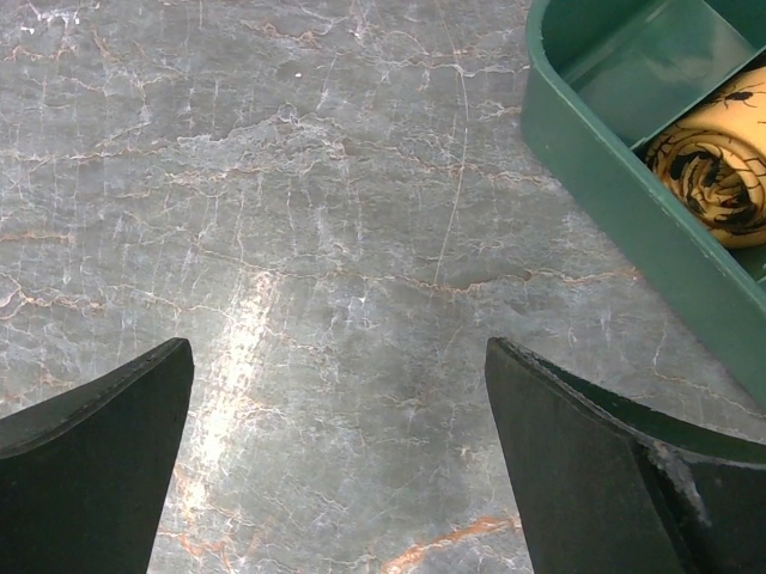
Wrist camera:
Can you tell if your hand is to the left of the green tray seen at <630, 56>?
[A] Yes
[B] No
[A]
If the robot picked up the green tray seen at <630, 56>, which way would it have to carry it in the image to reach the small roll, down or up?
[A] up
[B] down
[B]
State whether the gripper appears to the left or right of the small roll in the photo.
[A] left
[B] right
[A]
